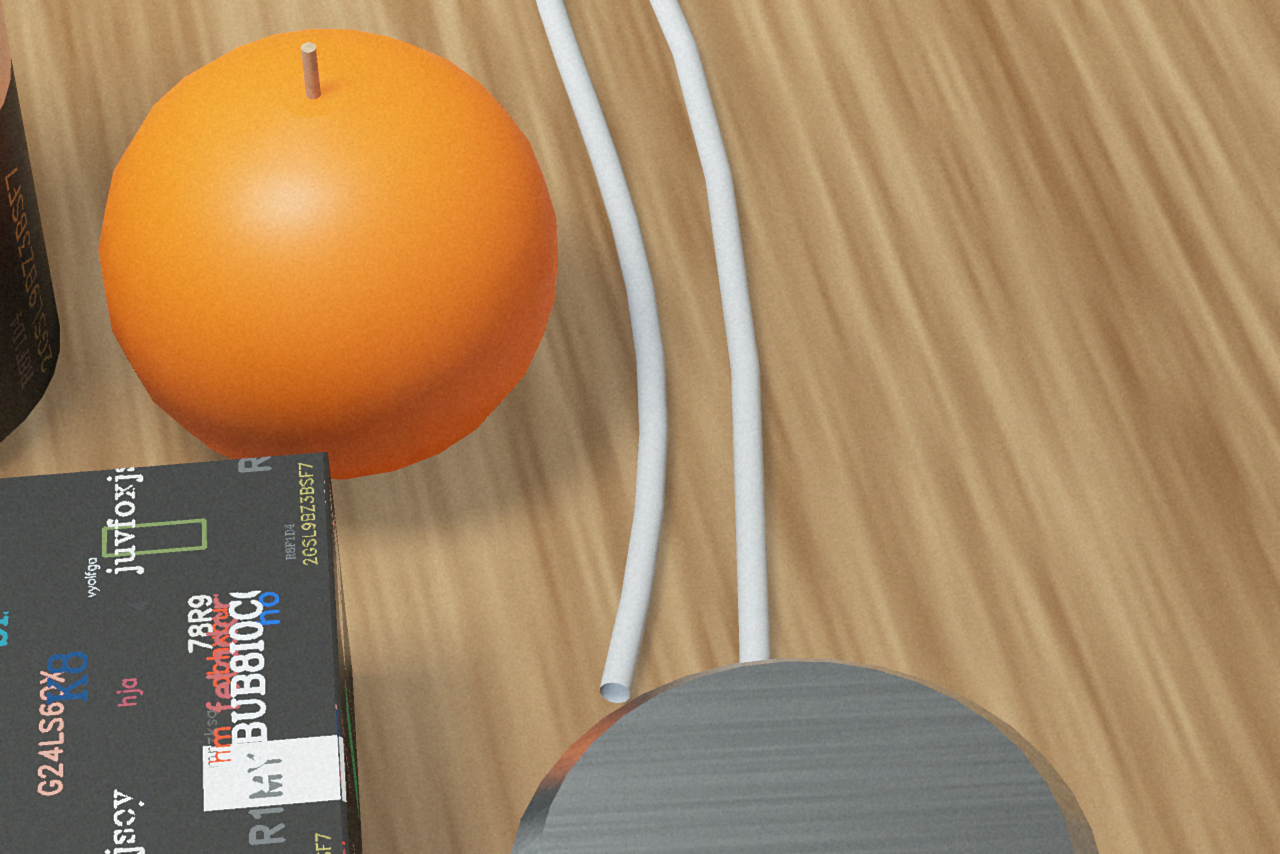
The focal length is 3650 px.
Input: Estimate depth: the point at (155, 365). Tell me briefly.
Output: That's 61.2 centimetres.
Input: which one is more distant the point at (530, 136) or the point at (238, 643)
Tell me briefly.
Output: The point at (530, 136) is farther.
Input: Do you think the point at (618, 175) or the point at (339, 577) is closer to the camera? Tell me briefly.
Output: That would be the point at (339, 577).
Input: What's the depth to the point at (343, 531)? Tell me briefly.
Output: It's about 63.6 centimetres away.
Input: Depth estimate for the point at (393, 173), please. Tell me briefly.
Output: I'd say 59.8 centimetres.
